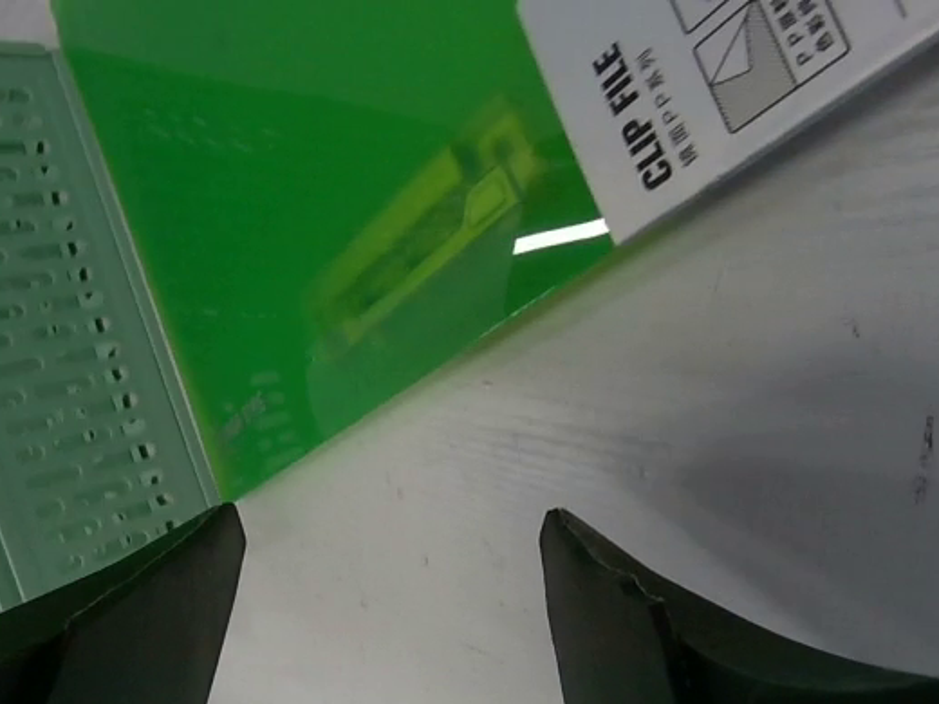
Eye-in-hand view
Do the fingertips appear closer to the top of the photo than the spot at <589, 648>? yes
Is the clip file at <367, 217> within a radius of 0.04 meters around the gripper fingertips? no
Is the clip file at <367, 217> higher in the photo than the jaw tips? yes
